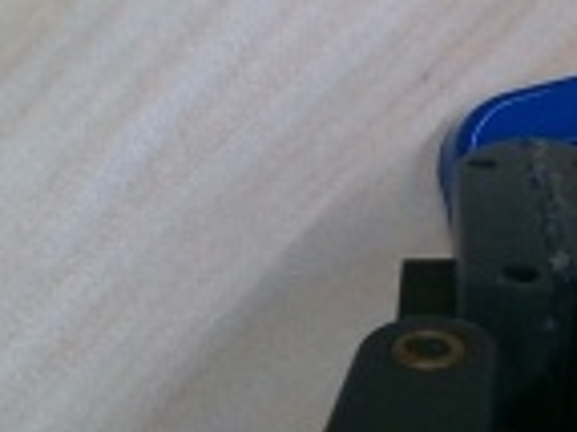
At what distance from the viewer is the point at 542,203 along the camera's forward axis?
91 millimetres

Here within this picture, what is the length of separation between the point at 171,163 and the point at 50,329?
2.7 cm

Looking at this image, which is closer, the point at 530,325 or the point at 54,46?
the point at 530,325

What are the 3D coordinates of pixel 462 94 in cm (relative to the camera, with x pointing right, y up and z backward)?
(2.6, 1.8, -12.8)

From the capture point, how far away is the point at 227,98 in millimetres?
130

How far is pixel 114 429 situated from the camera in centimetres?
12.1

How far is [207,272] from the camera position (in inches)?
4.90

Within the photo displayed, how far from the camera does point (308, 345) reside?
12.1 centimetres

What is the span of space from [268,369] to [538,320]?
51 millimetres

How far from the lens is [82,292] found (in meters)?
0.125

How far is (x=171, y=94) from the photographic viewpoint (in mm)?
131

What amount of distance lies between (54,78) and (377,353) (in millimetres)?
78

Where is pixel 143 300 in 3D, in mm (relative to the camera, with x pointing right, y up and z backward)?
(-19, -11, -124)

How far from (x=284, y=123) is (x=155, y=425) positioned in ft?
0.147

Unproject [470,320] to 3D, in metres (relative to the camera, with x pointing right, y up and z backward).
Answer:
(0.017, -0.010, -0.079)

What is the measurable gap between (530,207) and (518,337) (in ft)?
0.058

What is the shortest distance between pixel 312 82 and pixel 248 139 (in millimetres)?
13

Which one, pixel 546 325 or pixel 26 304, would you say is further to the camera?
pixel 26 304

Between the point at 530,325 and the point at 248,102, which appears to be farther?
the point at 248,102

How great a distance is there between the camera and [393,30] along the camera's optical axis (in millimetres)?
131

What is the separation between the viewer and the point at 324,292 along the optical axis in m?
0.122
